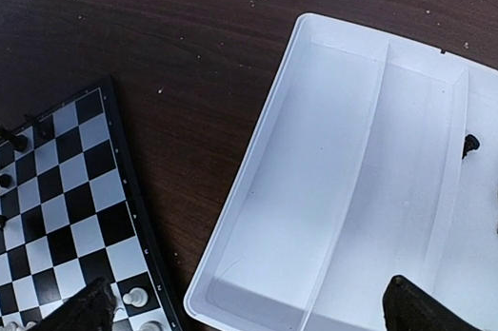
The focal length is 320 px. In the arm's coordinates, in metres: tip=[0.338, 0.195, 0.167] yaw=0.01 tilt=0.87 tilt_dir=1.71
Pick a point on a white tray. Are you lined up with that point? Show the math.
White tray: pixel (355, 192)
Going straight down, the gripper lands at: (280, 284)
Offset right in the picture ≈ 0.065 m
Offset up in the picture ≈ 0.069 m
Picture right, in the arm's axes = (cos(yaw), sin(yaw)) = (cos(0.01), sin(0.01)) = (1.000, 0.010)
Picture up, in the arm's axes = (-sin(yaw), cos(yaw)) = (-0.010, 1.000)
Move = offset right · picture right + offset up · picture up = 0.065 · (1.000, 0.010) + 0.069 · (-0.010, 1.000) = (0.064, 0.070) m
Target = tip + move = (0.338, 0.195) + (0.064, 0.070) = (0.402, 0.265) m
Length of the move = √(0.064² + 0.070²) = 0.095 m
Lined up (within 0.02 m)? 0.095 ≥ 0.02, so no
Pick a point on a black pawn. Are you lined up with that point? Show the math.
Black pawn: pixel (18, 141)
Going straight down, the gripper lands at: (280, 284)
Offset right in the picture ≈ -0.274 m
Offset up in the picture ≈ 0.128 m
Picture right, in the arm's axes = (cos(yaw), sin(yaw)) = (cos(0.01), sin(0.01)) = (1.000, 0.010)
Picture up, in the arm's axes = (-sin(yaw), cos(yaw)) = (-0.010, 1.000)
Move = offset right · picture right + offset up · picture up = -0.274 · (1.000, 0.010) + 0.128 · (-0.010, 1.000) = (-0.275, 0.125) m
Target = tip + move = (0.338, 0.195) + (-0.275, 0.125) = (0.063, 0.320) m
Length of the move = √((-0.275)² + 0.125²) = 0.302 m
Lined up (within 0.02 m)? 0.302 ≥ 0.02, so no
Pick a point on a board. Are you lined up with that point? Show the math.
Board: pixel (78, 228)
Going straight down, the gripper lands at: (280, 284)
Offset right in the picture ≈ -0.176 m
Offset up in the picture ≈ 0.040 m
Picture right, in the arm's axes = (cos(yaw), sin(yaw)) = (cos(0.01), sin(0.01)) = (1.000, 0.010)
Picture up, in the arm's axes = (-sin(yaw), cos(yaw)) = (-0.010, 1.000)
Move = offset right · picture right + offset up · picture up = -0.176 · (1.000, 0.010) + 0.040 · (-0.010, 1.000) = (-0.176, 0.038) m
Target = tip + move = (0.338, 0.195) + (-0.176, 0.038) = (0.162, 0.233) m
Length of the move = √((-0.176)² + 0.038²) = 0.180 m
Lined up (within 0.02 m)? 0.180 ≥ 0.02, so no
